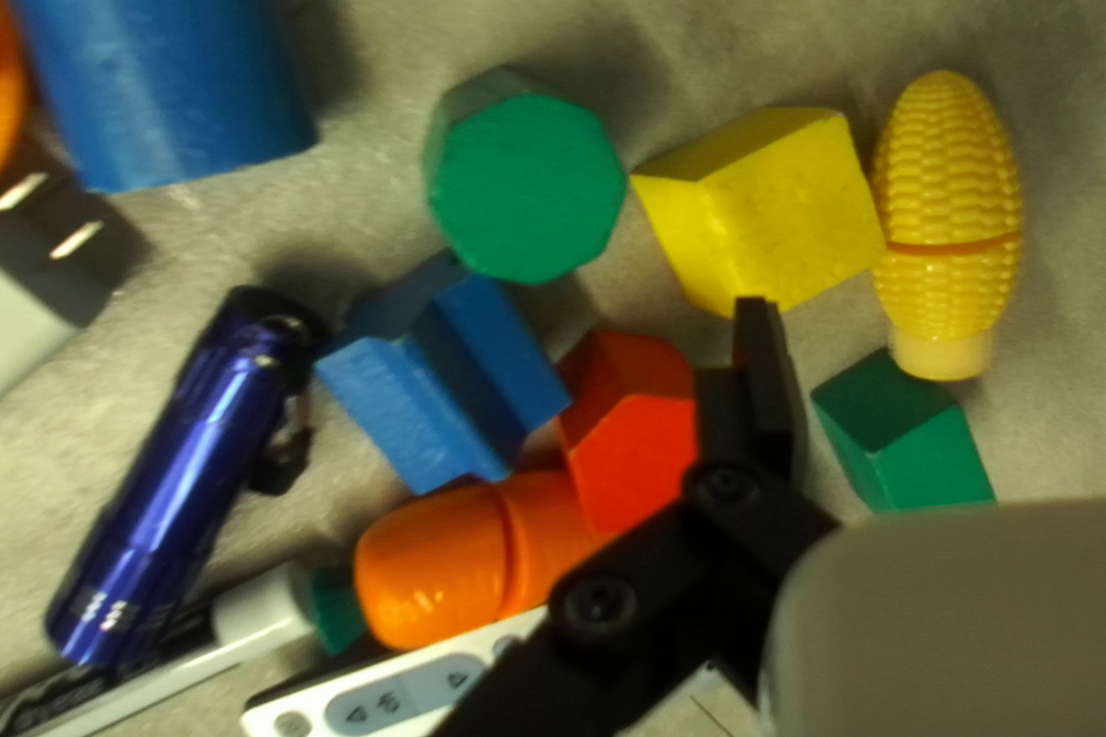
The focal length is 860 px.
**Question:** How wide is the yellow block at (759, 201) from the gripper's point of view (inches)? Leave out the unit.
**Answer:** 2.0

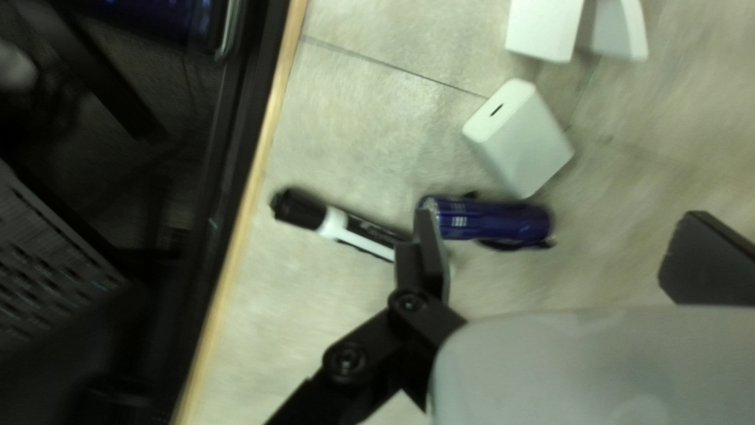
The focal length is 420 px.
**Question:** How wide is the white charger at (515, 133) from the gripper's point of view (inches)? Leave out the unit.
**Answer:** 1.6

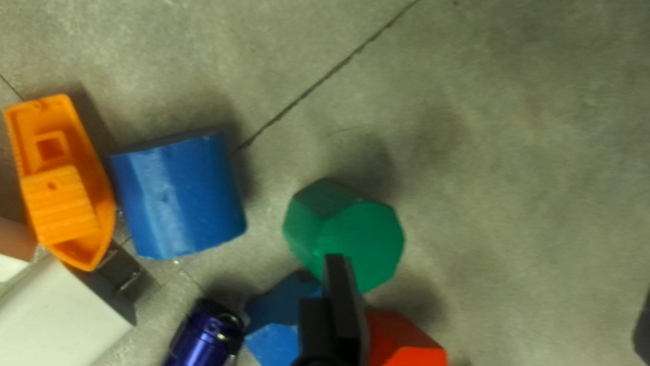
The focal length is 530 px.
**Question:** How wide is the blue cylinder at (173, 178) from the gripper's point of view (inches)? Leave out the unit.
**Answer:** 1.6

